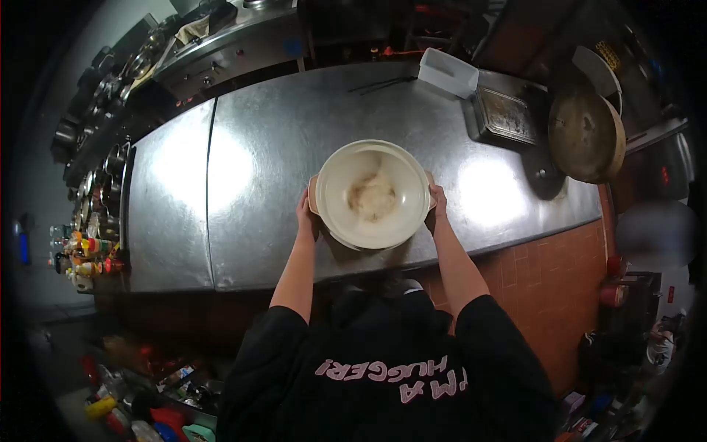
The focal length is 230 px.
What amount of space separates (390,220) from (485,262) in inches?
55.43

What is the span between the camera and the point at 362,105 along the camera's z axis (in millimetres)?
687

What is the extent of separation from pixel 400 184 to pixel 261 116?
0.55 metres

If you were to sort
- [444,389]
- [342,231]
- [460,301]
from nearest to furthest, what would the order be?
[444,389]
[460,301]
[342,231]

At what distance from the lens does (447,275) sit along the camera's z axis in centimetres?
44.5

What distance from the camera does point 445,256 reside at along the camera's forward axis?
479 millimetres

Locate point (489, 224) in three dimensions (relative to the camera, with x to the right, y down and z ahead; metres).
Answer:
(0.426, -0.030, 0.641)

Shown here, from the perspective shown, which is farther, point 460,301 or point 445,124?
point 445,124

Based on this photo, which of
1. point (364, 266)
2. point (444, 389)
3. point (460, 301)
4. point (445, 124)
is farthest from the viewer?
point (445, 124)

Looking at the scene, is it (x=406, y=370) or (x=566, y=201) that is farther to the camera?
(x=566, y=201)

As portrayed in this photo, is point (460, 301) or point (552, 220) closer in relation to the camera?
point (460, 301)

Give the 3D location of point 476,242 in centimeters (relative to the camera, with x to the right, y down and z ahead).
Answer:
(37.7, 2.9, 65.1)

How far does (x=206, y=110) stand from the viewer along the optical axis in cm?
67.7

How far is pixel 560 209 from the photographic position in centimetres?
66.4

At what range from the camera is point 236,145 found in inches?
26.15

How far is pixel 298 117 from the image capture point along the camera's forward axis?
2.205 feet

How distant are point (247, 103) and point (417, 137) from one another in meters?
0.64

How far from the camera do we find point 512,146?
26.46 inches

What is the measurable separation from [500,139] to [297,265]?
80.9cm

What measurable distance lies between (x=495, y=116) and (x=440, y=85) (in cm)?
24.7

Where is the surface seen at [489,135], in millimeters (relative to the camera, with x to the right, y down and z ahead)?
(490, -362, 678)

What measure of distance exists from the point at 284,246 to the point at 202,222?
33.2 cm

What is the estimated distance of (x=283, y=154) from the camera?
66.3 centimetres
